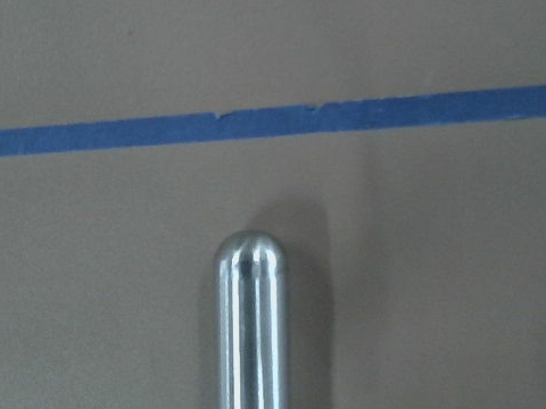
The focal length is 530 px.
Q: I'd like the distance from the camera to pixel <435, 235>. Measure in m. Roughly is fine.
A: 0.18
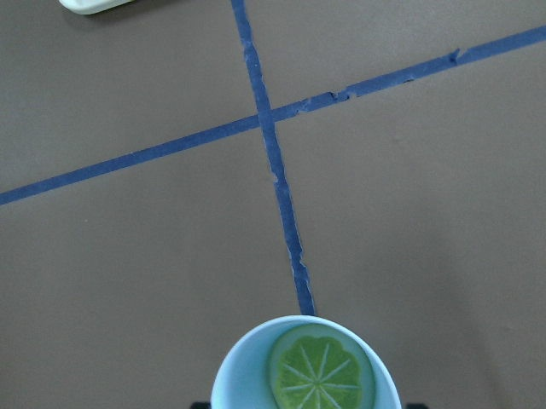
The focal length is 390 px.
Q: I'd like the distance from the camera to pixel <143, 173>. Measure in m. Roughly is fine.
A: 0.29
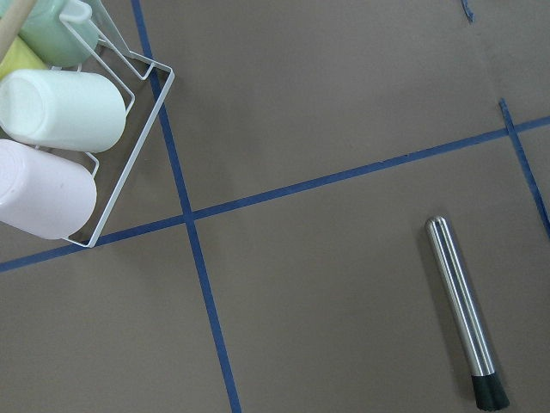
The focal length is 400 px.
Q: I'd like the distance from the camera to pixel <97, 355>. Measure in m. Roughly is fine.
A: 0.43
